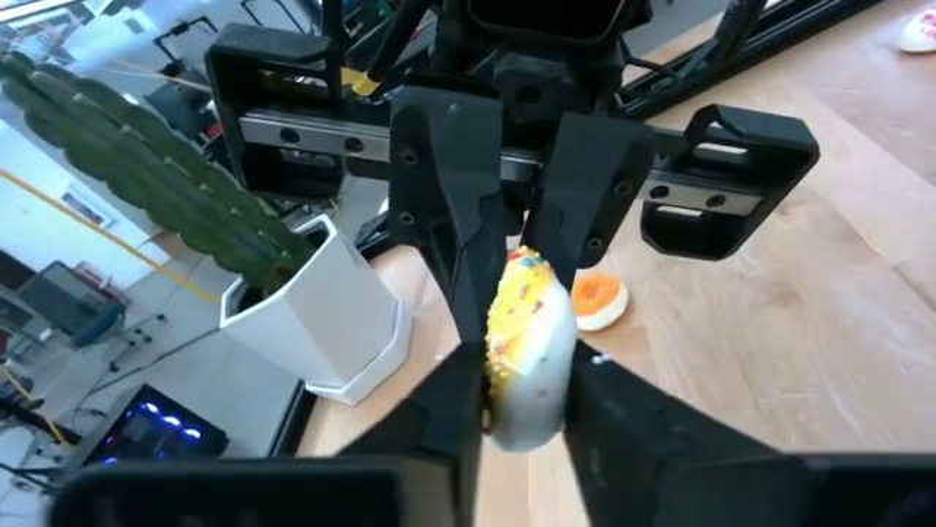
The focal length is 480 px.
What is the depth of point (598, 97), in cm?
15.2
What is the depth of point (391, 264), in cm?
63.4
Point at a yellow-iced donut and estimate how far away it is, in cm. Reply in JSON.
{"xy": [531, 316], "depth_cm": 9.3}
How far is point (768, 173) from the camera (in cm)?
15.8
